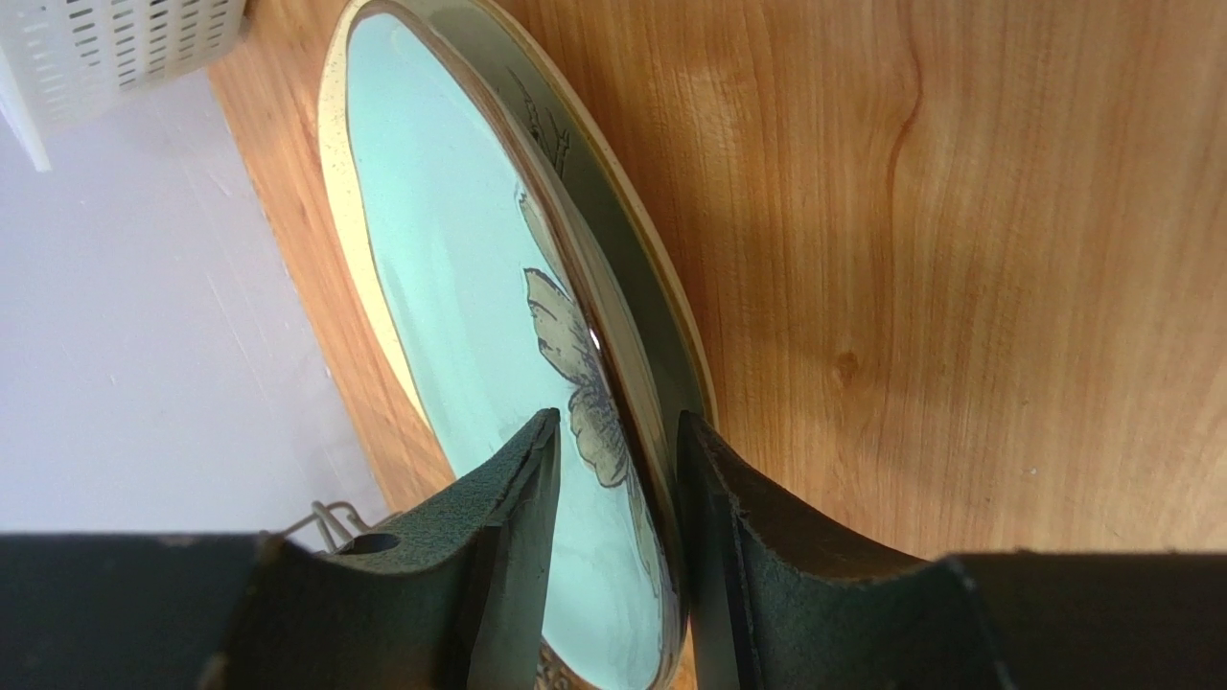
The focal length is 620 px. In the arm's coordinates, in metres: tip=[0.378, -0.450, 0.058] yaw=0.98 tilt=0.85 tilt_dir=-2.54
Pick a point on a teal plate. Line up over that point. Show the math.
Teal plate: pixel (461, 288)
Where the gripper would land: (722, 367)
Offset right in the picture ~ -0.092 m
Offset up in the picture ~ -0.003 m
Picture right, in the arm's axes = (cos(yaw), sin(yaw)) = (cos(0.98), sin(0.98)) = (0.557, 0.830)
Picture up, in the arm's axes = (-sin(yaw), cos(yaw)) = (-0.830, 0.557)
Move = offset right * picture right + offset up * picture up = -0.092 * (0.557, 0.830) + (-0.003) * (-0.830, 0.557) = (-0.049, -0.078) m
Goal = tip + move = (0.378, -0.450) + (-0.049, -0.078) = (0.329, -0.528) m
Length of the move = sqrt((-0.049)**2 + (-0.078)**2) = 0.092 m
Already lined up (within 0.02 m)? 0.092 >= 0.02, so no
